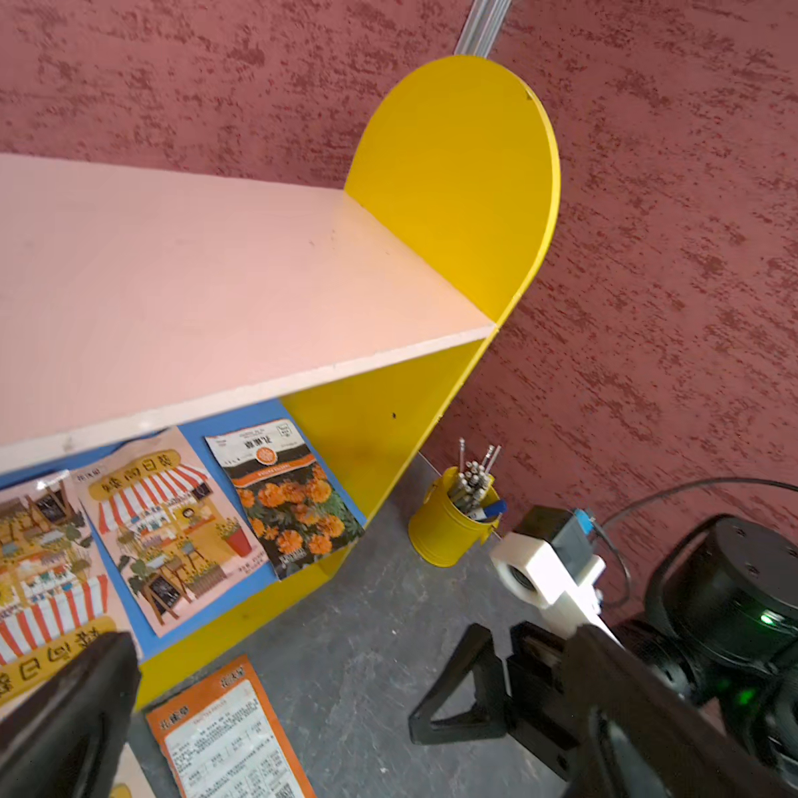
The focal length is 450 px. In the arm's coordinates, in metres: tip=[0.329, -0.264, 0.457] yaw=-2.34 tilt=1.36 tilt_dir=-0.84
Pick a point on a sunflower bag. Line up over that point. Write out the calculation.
Sunflower bag: at (302, 522)
Where the gripper would land: (295, 717)
Error right in the image ≈ 0.056 m
Error up in the image ≈ 0.244 m
Image right, in the arm's axes = (cos(yaw), sin(yaw)) = (cos(-2.34), sin(-2.34)) = (-0.696, -0.718)
Image up, in the arm's axes = (-sin(yaw), cos(yaw)) = (0.718, -0.696)
Move = error right · image right + error up · image up = 0.056 · (-0.696, -0.718) + 0.244 · (0.718, -0.696) = (0.136, -0.210) m
Goal = tip + move = (0.329, -0.264) + (0.136, -0.210) = (0.465, -0.474) m
Length of the move = √(0.136² + (-0.210)²) = 0.250 m
Lined up already (within 0.02 m)? 0.250 ≥ 0.02, so no
